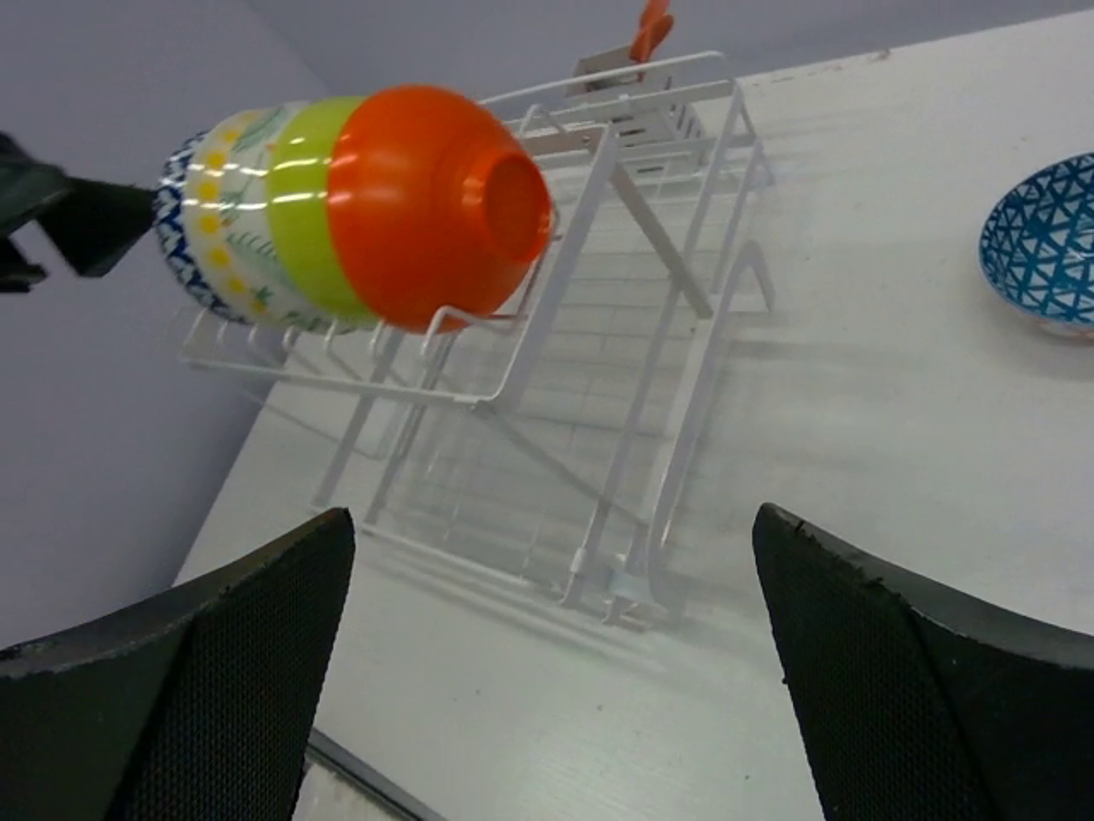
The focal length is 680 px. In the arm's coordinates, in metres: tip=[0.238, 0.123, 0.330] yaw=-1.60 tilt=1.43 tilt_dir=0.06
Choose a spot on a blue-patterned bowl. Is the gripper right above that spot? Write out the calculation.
Blue-patterned bowl: pixel (168, 195)
Spot straight below the gripper: (850, 689)
Offset right in the image ≈ -0.227 m
Offset up in the image ≈ 0.214 m
Image right, in the arm's axes = (cos(yaw), sin(yaw)) = (cos(-1.60), sin(-1.60)) = (-0.029, -1.000)
Image up, in the arm's axes = (-sin(yaw), cos(yaw)) = (1.000, -0.029)
Move = offset right * image right + offset up * image up = -0.227 * (-0.029, -1.000) + 0.214 * (1.000, -0.029) = (0.221, 0.221) m
Target = tip + move = (0.238, 0.123) + (0.221, 0.221) = (0.459, 0.344) m
Distance to move = sqrt(0.221^2 + 0.221^2) = 0.313 m
Lined up (within 0.02 m)? 0.313 >= 0.02, so no
